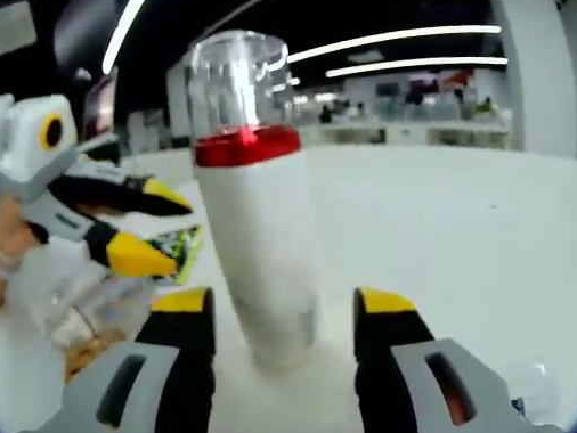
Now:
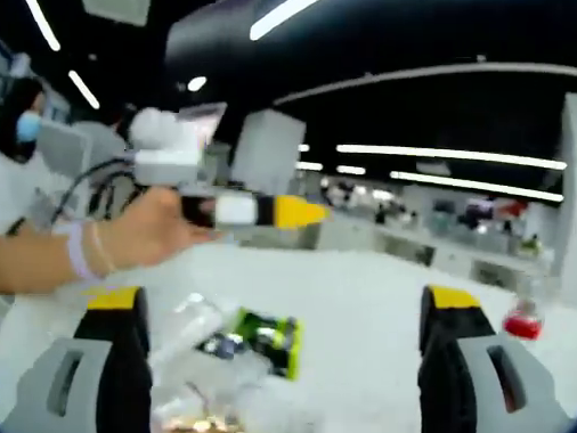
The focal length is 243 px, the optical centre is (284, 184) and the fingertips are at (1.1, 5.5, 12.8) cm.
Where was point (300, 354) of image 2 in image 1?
[199, 251]
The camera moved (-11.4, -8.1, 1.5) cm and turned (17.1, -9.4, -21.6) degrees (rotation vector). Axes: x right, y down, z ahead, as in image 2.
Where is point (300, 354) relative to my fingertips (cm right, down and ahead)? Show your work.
In image 1: (199, 251)
Lens distortion: too large to triangulate
Depth by eye ≈ 23.7 cm
Right of the camera ≈ 1.9 cm
Down from the camera ≈ 20.3 cm
From the fingertips = (right, down, depth) − fingertips = (1.9, 20.3, 23.7) − (1.1, 5.5, 12.8) = (0.8, 14.8, 10.9) cm
Is that point where the fingertips would close? no
